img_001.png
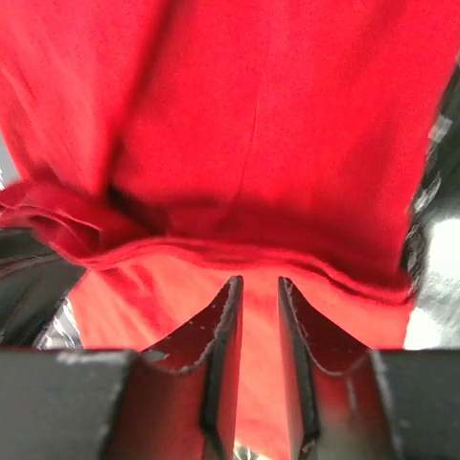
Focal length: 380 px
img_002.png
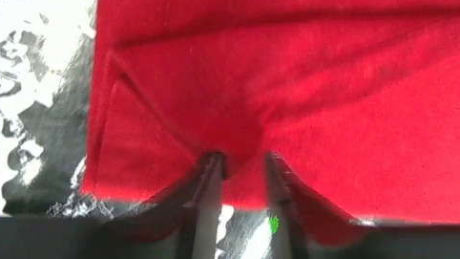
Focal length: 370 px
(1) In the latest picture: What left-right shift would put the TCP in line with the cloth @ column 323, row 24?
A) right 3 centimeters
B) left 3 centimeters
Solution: A
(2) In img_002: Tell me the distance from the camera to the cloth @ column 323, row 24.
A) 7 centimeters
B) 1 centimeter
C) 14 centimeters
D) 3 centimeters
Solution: C
